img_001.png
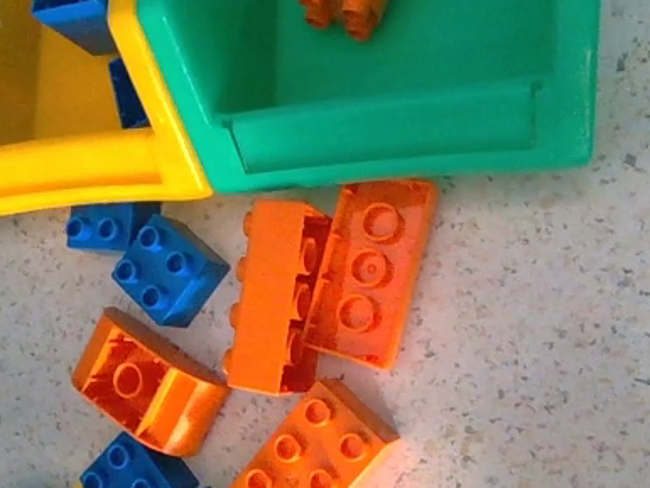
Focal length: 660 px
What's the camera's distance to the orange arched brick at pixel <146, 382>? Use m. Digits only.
0.247
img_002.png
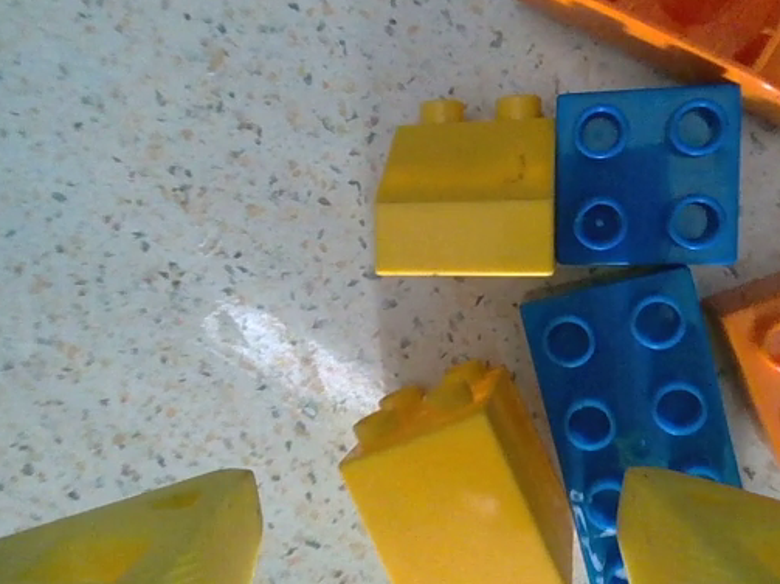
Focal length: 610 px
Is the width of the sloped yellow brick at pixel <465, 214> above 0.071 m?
no
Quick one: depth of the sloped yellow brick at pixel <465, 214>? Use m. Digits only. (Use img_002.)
0.104
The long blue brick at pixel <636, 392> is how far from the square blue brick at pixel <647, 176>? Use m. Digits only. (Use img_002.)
0.039
